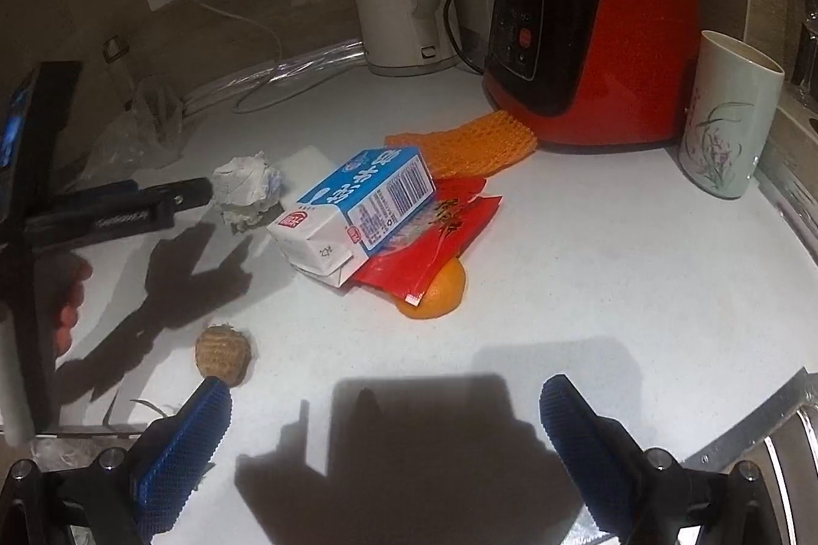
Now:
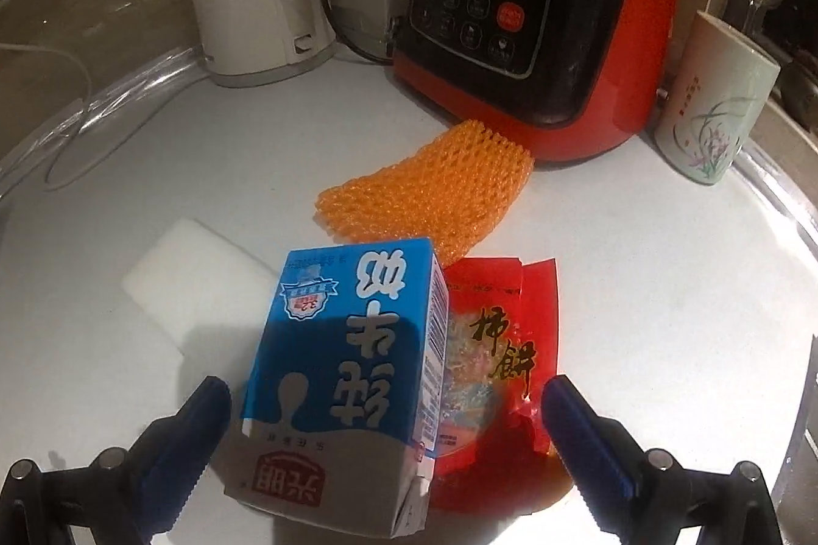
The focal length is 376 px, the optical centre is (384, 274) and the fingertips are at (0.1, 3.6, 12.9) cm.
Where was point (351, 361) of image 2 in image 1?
[348, 184]
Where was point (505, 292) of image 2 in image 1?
[463, 195]
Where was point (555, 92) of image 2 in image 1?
[551, 92]
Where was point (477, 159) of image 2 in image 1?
[496, 134]
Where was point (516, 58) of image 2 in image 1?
[528, 67]
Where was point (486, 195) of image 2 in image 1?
[489, 154]
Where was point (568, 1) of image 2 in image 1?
[553, 24]
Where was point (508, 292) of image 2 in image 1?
[465, 196]
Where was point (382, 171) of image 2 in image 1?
[432, 133]
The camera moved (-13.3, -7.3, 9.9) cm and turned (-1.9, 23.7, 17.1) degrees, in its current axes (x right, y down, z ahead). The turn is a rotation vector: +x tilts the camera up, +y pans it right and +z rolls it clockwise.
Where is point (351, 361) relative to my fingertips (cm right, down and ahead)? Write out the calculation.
Match in image 1: (348, 184)
Lens distortion: small
Without the rotation = (348, 184) rotated by (1.9, -23.7, -17.1) degrees = (142, 198)
Disparity in x = 142 - 351 = -209 px
Pixels from centre = 142 - 384 = -242 px
Depth = (focal length * move right - pixels from centre * move ahead) / disparity = (376 * (-13.3) - (-242) * 9.9) / (-209) = (-5000.8 - (-2395.8)) / (-209) = -2605 / (-209) = 12.5 cm
Right of the camera = (x - centre x) * depth / focal length = (351 - 384) * 12.5 / 376 = -1.1 cm
Down from the camera = (y - centre y) * depth / focal length = (361 - 274) * 12.5 / 376 = 2.9 cm
From the fingertips = (right, down, depth) - fingertips = (-1.1, 2.9, 12.5) - (0.1, 3.6, 12.9) = (-1.2, -0.7, -0.4) cm
Between the fingers? yes
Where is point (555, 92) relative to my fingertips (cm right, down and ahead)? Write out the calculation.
Match in image 1: (551, 92)
Lens distortion: noticeable, but triangulation still works here
Without the rotation = (551, 92) rotated by (1.9, -23.7, -17.1) degrees = (331, 71)
Disparity in x = 331 - 555 = -224 px
Pixels from centre = 331 - 384 = -53 px
Depth = (focal length * move right - pixels from centre * move ahead) / disparity = (376 * (-13.3) - (-53) * 9.9) / (-224) = (-5000.8 - (-524.7)) / (-224) = -4476.1 / (-224) = 20.0 cm
Right of the camera ~ 10.8 cm
Down from the camera ~ -11.5 cm
From the fingertips = (right, down, depth) - fingertips = (10.8, -11.5, 20.0) - (0.1, 3.6, 12.9) = (10.7, -15.1, 7.1) cm
Between the fingers? no
